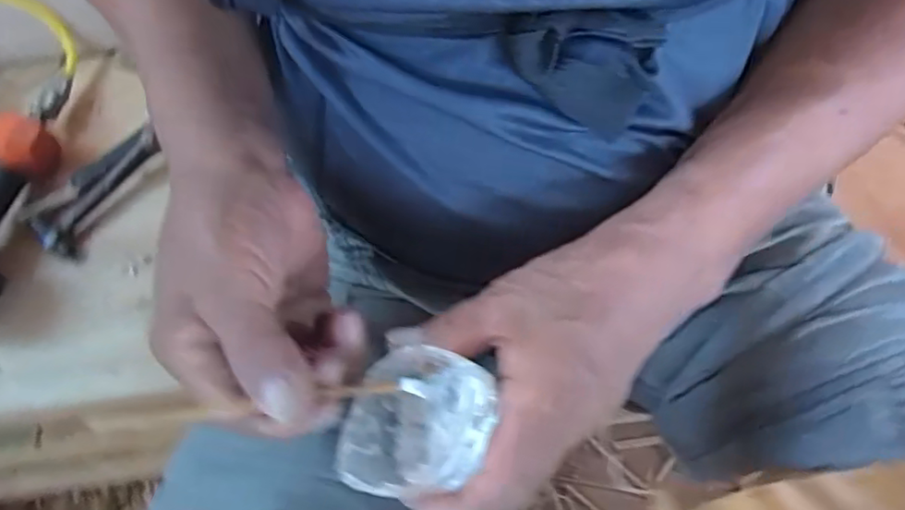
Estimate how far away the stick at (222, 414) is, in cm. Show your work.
Edges: (86, 422), (427, 386)
Physical span ≈ 12.9 cm
Span in pixels = √((427 − 86)² + (422 − 386)²) = 343 px
Focal length ≈ 610 px
Depth = focal length × physical span / span in pixels = 610 × 12.9 / 343 = 22.9 cm
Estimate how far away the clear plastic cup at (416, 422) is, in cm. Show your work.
Edges: (342, 423), (498, 422)
Physical span ≈ 6.4 cm
Span in pixels = √((498 − 342)² + (423 − 422)²) = 156 px
Depth = focal length × physical span / span in pixels = 610 × 6.4 / 156 = 25.0 cm
